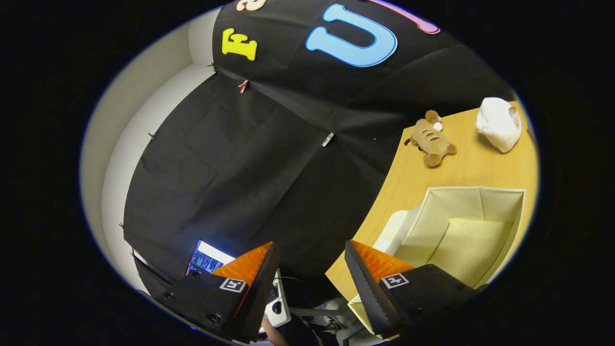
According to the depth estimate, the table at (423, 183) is 40.4 cm from the camera.
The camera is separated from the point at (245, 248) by 83.6 cm.
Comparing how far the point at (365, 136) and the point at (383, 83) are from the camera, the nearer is the point at (383, 83).
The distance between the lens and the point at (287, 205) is 89.0 cm.
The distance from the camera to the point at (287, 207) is 88.9 cm.
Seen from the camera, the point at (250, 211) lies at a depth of 85.5 cm.
